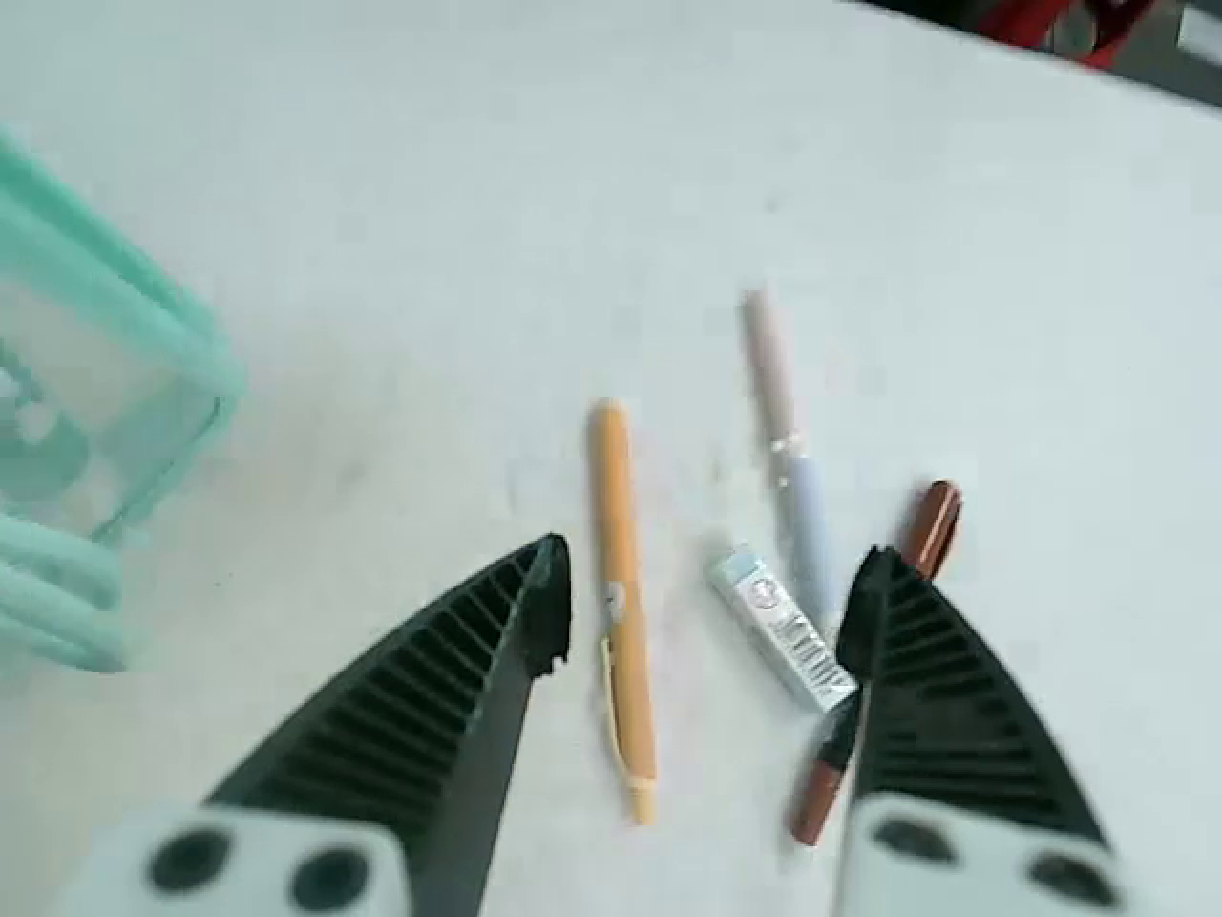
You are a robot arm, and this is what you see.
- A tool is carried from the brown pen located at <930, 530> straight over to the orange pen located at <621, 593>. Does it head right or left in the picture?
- Left
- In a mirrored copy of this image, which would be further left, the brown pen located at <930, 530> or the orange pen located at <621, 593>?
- The brown pen
